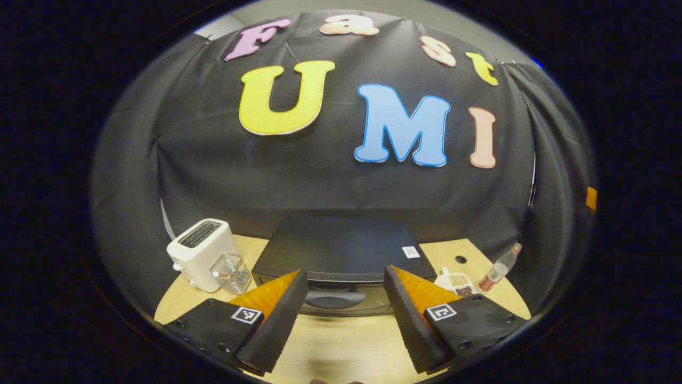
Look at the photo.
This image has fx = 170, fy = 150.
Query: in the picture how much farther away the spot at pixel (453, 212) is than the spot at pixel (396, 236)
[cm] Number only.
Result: 21.5
